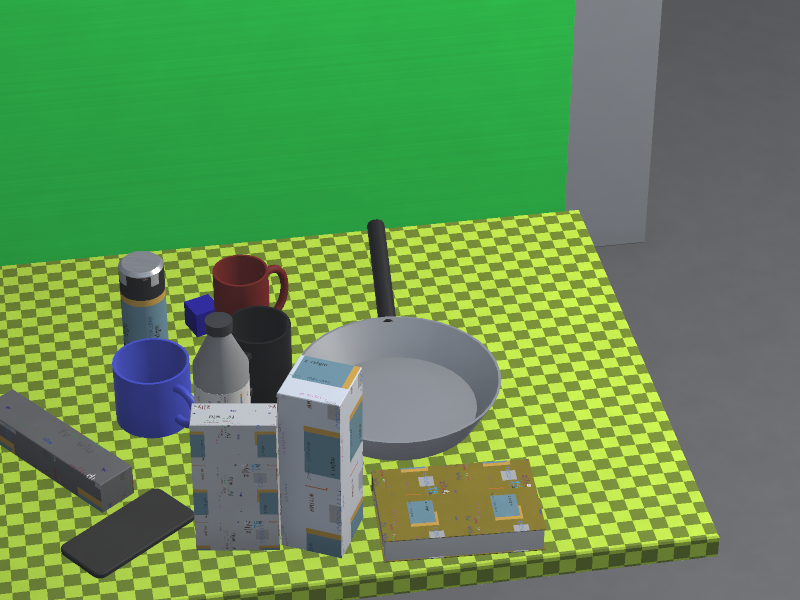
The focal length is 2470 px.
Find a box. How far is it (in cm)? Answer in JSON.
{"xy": [235, 476], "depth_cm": 261.1}
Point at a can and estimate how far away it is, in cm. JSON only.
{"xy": [143, 296], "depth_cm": 287.7}
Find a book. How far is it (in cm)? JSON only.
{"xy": [457, 510], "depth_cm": 268.2}
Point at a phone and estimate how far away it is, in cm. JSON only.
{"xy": [127, 533], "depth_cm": 268.2}
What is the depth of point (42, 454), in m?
2.76
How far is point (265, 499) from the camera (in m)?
2.63
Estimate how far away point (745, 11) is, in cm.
510.9
